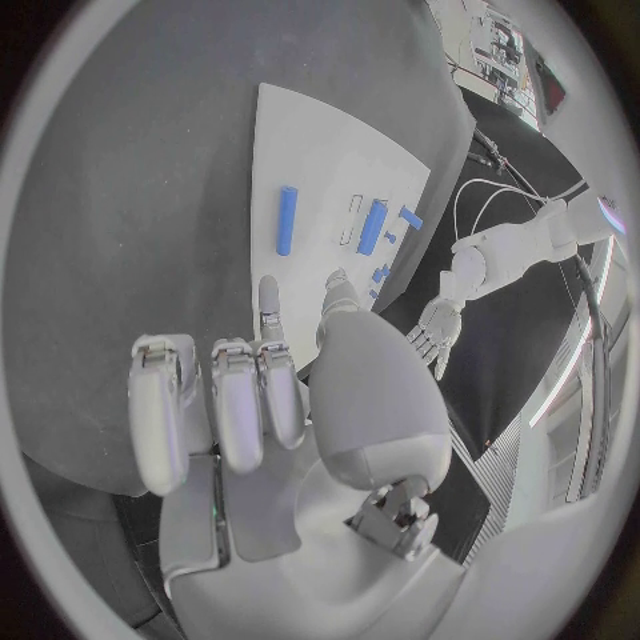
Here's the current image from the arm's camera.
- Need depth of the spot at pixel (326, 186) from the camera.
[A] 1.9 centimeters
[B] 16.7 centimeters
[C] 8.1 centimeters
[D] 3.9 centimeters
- B
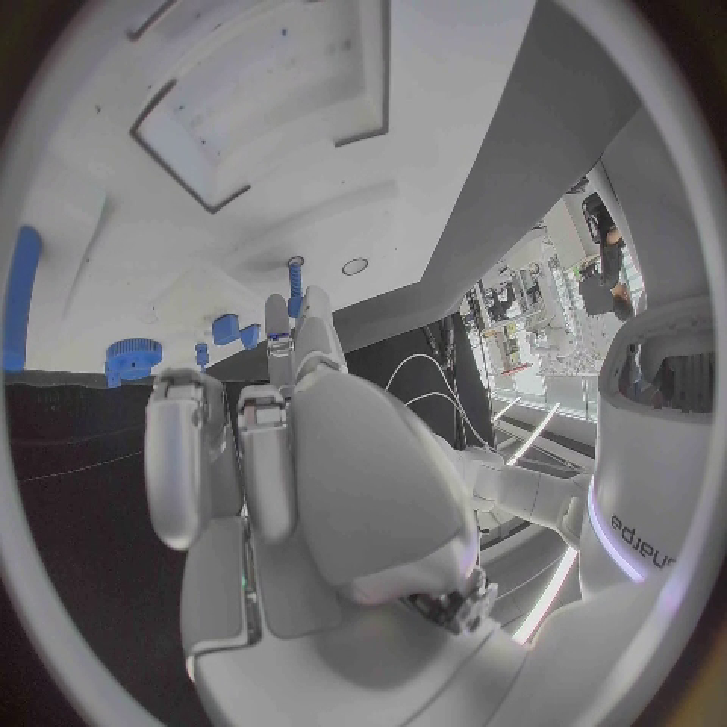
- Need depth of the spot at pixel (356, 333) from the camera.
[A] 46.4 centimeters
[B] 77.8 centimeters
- A
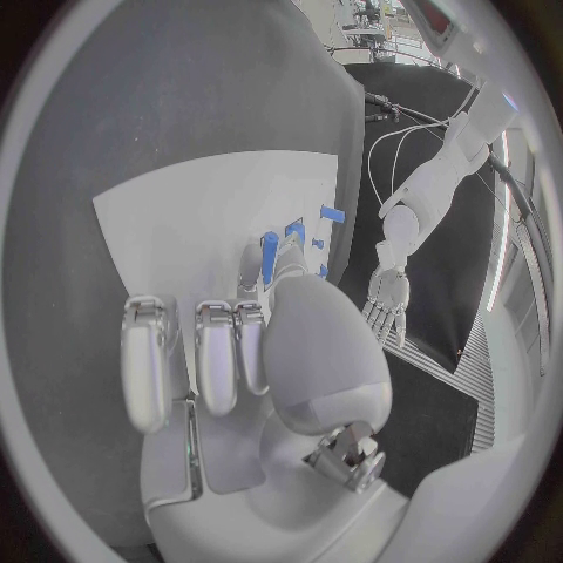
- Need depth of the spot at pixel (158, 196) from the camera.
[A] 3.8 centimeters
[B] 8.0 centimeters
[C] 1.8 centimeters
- B
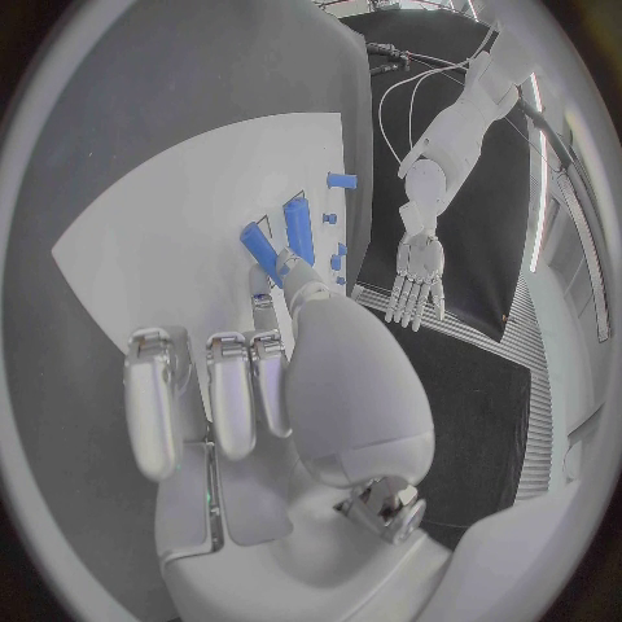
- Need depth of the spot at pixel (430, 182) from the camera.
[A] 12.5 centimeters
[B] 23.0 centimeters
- B
